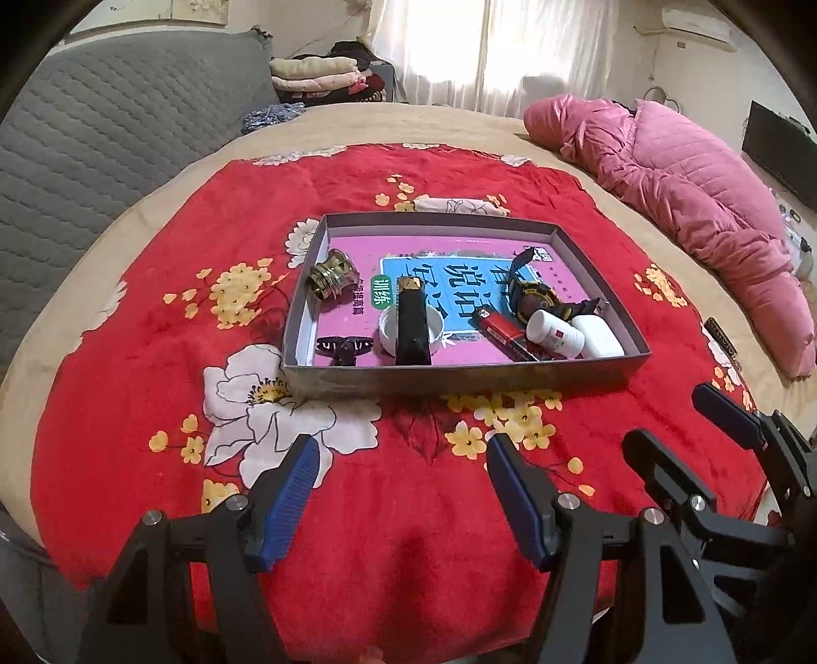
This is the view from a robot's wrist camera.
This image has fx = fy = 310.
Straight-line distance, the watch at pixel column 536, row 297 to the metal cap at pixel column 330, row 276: 7 in.
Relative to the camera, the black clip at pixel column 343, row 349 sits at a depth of 9 in.
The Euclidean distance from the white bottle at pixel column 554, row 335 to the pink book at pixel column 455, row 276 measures 5 in.
